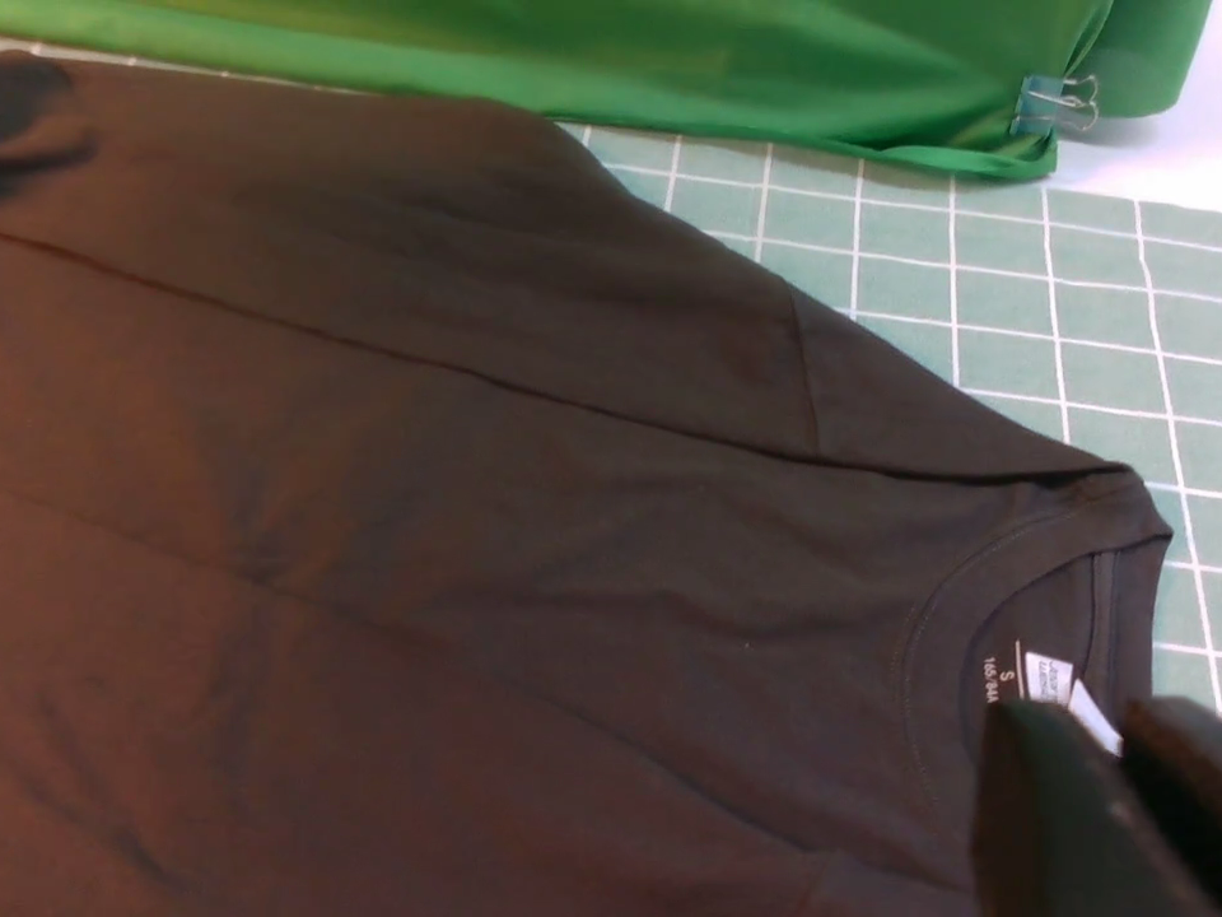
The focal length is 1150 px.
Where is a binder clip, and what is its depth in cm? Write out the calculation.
Location: (1054, 97)
Edges: (1016, 105), (1096, 105)
Size in pixels = 1096 − 1016 = 80 px
Physical size ≈ 4.2 cm
Depth = focal length × physical size / size in pixels = 1150 × 4.2 / 80 = 60.4 cm
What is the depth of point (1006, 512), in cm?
48.3
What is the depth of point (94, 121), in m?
0.577
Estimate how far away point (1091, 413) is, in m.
0.528
